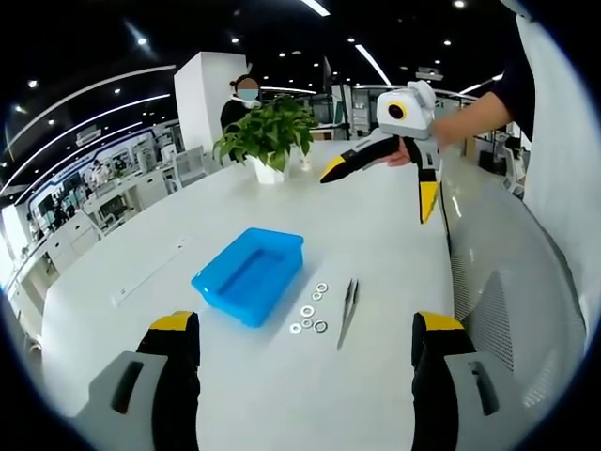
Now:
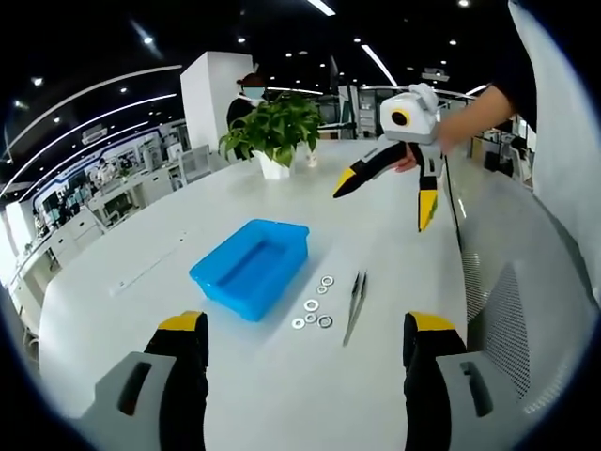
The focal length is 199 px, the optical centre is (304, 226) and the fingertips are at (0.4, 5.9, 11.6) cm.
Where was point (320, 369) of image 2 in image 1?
[317, 371]
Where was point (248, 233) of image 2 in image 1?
[245, 242]
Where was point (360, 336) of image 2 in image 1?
[354, 340]
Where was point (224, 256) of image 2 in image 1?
[223, 265]
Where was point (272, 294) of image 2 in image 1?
[270, 301]
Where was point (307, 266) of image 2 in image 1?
[302, 274]
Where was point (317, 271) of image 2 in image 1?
[312, 278]
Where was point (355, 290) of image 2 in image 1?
[348, 297]
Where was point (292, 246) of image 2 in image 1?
[288, 255]
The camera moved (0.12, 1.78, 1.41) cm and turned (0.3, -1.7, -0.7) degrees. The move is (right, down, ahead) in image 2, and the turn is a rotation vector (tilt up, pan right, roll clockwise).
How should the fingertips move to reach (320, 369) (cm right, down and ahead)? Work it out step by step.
Match in image 1: (317, 371)
Lens distortion: too large to triangulate
Estimated depth: about 16.7 cm
Right of the camera: about 1.7 cm
Down from the camera: about 15.0 cm
From the fingertips = (right, down, depth) - fingertips = (1.7, 15.0, 16.7) - (0.4, 5.9, 11.6) = (1.3, 9.1, 5.1) cm
Is that point where the fingertips would close? no
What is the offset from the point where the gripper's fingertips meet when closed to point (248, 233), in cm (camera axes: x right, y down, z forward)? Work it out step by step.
Match in image 1: (245, 242)
Lens distortion: small
Corrected for the turn = (245, 242) rotated by (-0.3, 1.7, 0.7) degrees = (251, 242)
Disparity in y = 242 - 233 = 9 px, too small to triangulate
Estimated depth: about 35.2 cm
Right of the camera: about -10.2 cm
Down from the camera: about 1.4 cm
From the fingertips = (right, down, depth) - fingertips = (-10.2, 1.4, 35.2) - (0.4, 5.9, 11.6) = (-10.6, -4.5, 23.6) cm
Is that point where the fingertips would close? no
